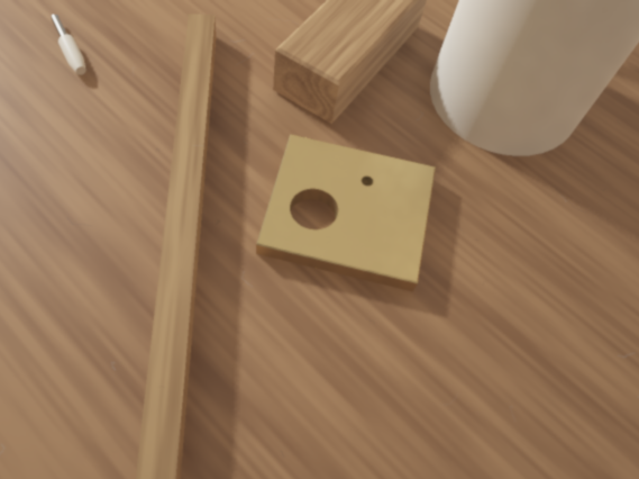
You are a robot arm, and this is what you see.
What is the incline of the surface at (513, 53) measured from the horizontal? roughly 90 degrees
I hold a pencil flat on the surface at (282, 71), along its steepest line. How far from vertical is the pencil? roughly 0 degrees
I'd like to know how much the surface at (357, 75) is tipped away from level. roughly 90 degrees
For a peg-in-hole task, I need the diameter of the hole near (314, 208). roughly 2cm
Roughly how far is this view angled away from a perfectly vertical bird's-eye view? roughly 31 degrees
